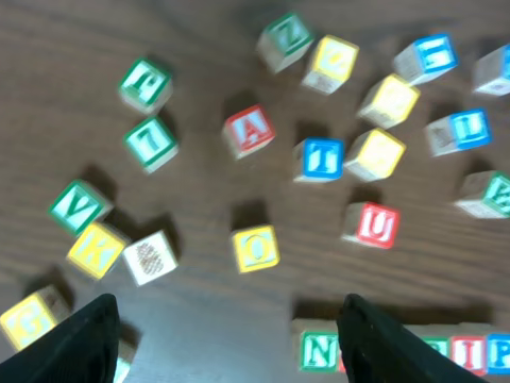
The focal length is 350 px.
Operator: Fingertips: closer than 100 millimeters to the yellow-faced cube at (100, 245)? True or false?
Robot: False.
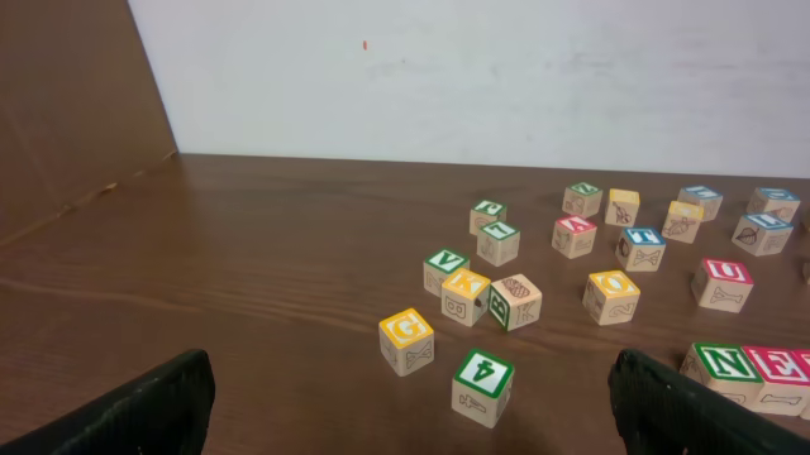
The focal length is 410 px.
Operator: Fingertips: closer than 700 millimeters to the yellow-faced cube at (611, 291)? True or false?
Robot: True.
